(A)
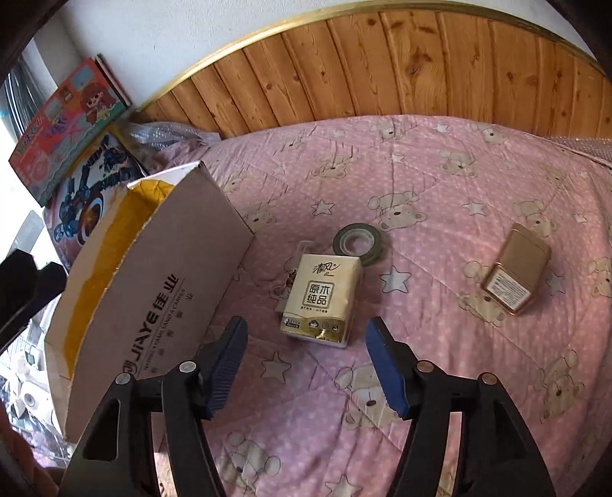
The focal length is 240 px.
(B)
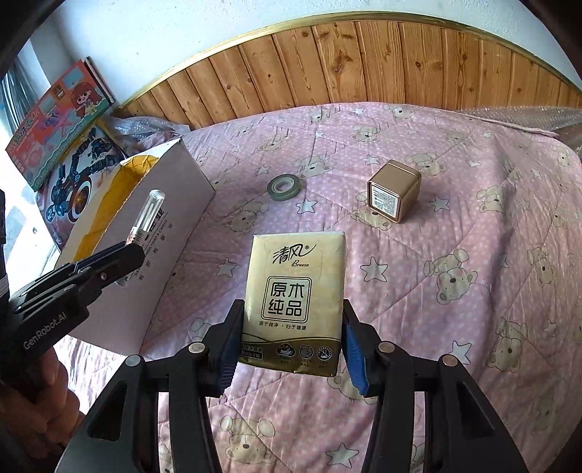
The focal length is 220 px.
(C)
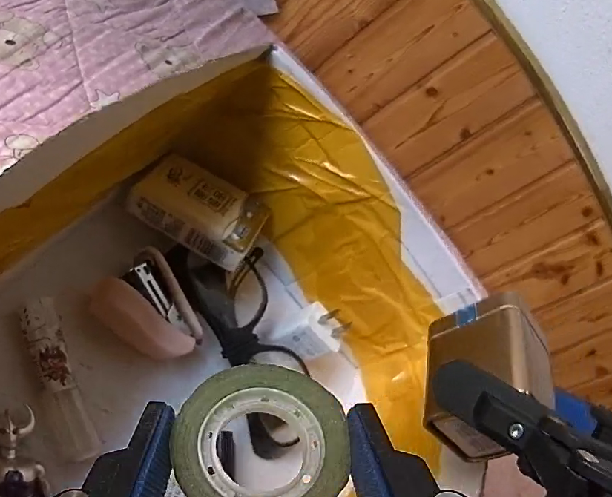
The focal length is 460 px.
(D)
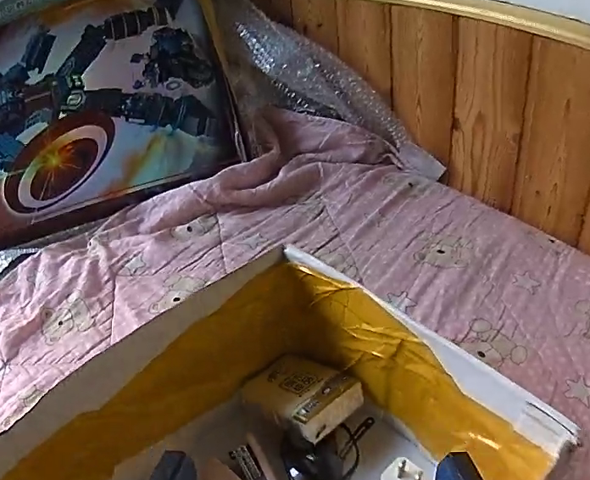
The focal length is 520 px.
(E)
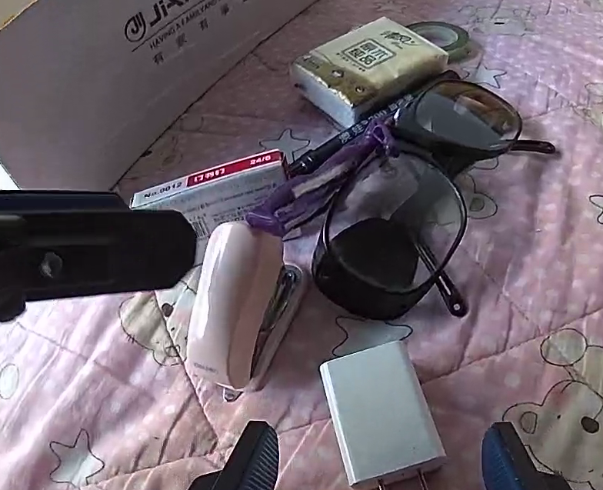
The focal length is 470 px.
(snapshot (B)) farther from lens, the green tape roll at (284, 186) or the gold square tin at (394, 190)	green tape roll
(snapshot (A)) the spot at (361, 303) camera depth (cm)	19.6
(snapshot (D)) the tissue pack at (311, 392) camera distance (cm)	34.1
